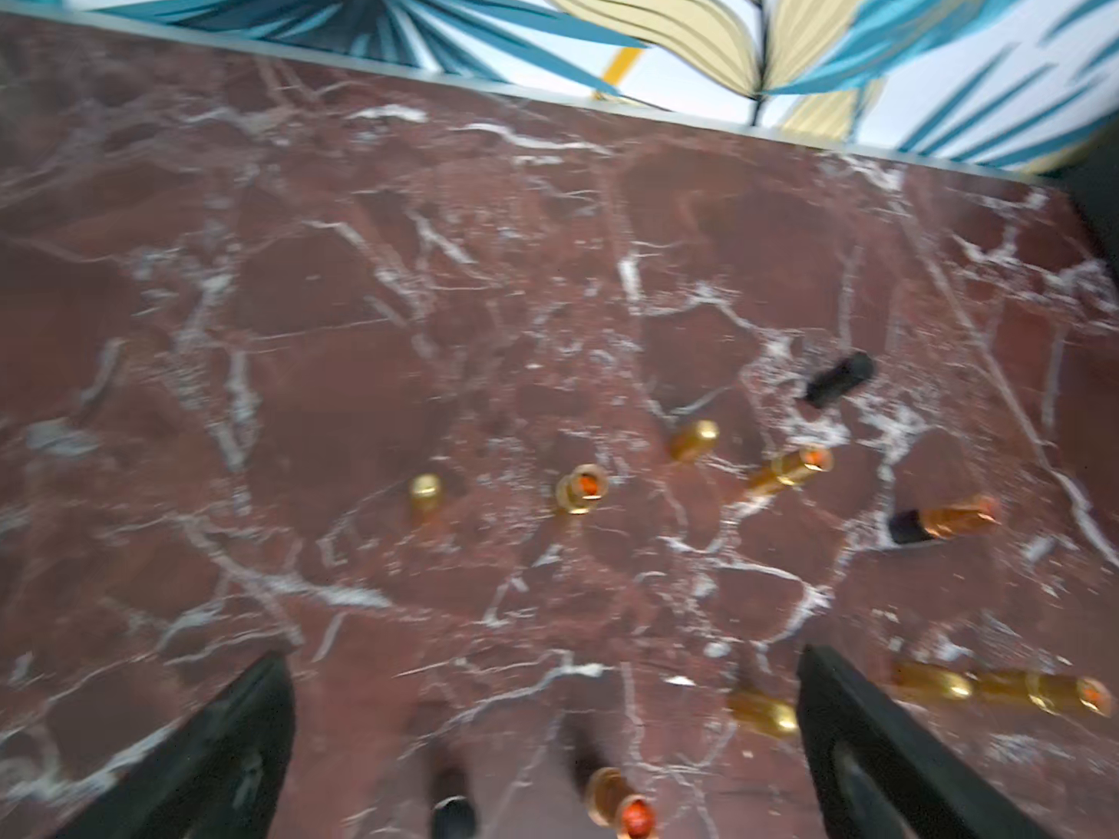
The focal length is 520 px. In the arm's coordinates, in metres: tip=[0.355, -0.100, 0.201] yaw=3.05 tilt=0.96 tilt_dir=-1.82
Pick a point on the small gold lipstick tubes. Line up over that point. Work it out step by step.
Small gold lipstick tubes: at (787, 470)
Going straight down, the gripper lands at: (462, 663)
Gap right in the picture ≈ 0.176 m
Gap up in the picture ≈ 0.093 m
Picture right, in the arm's axes = (cos(yaw), sin(yaw)) = (cos(3.05), sin(3.05)) = (-0.996, 0.091)
Picture up, in the arm's axes = (-sin(yaw), cos(yaw)) = (-0.091, -0.996)
Move = gap right × picture right + gap up × picture up = 0.176 × (-0.996, 0.091) + 0.093 × (-0.091, -0.996) = (-0.184, -0.077) m
New position = tip + move = (0.355, -0.100) + (-0.184, -0.077) = (0.171, -0.177) m
Length of the move = √((-0.184)² + (-0.077)²) = 0.199 m
Lined up before moving (within 0.02 m)? 0.199 ≥ 0.02, so no
